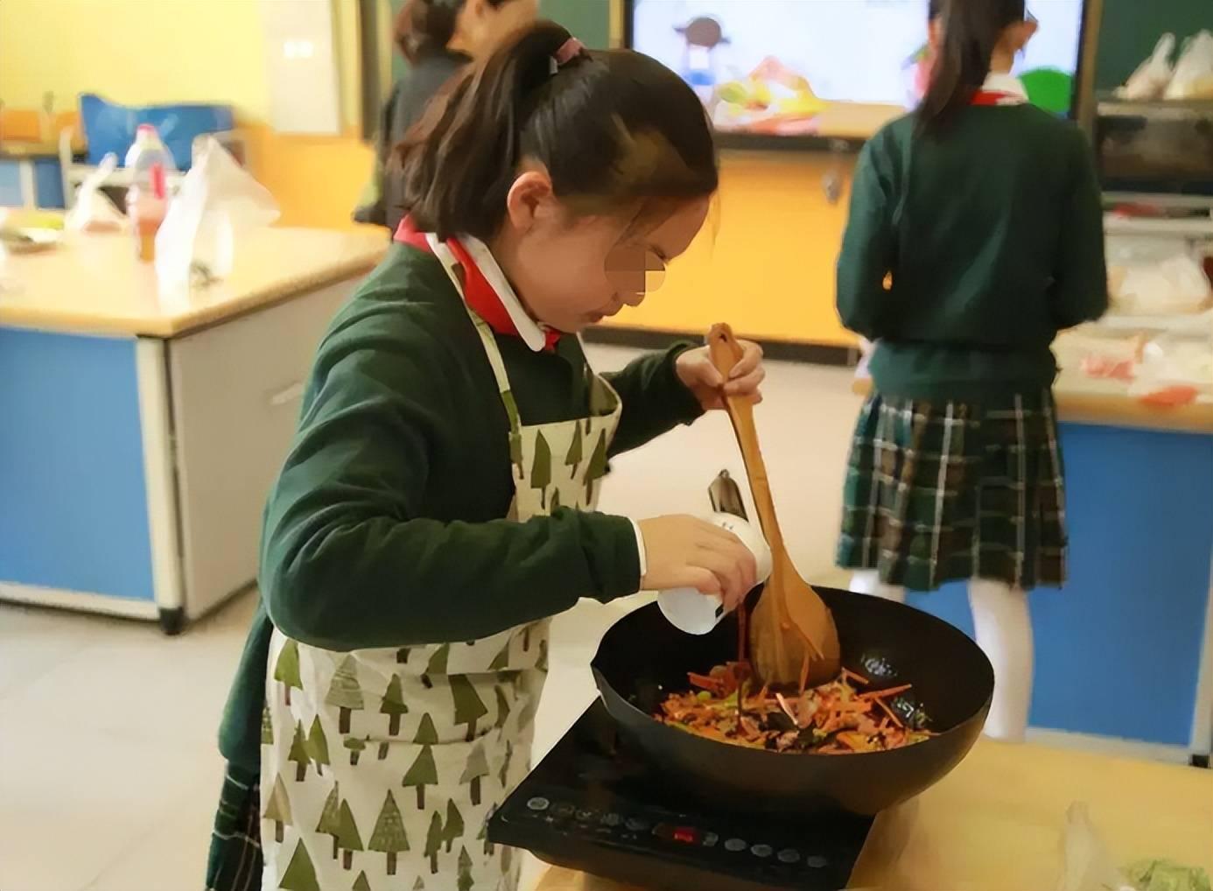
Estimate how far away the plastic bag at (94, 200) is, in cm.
298.8
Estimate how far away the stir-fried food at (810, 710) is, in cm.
92.3
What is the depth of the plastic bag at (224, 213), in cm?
249.8
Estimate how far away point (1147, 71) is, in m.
3.576
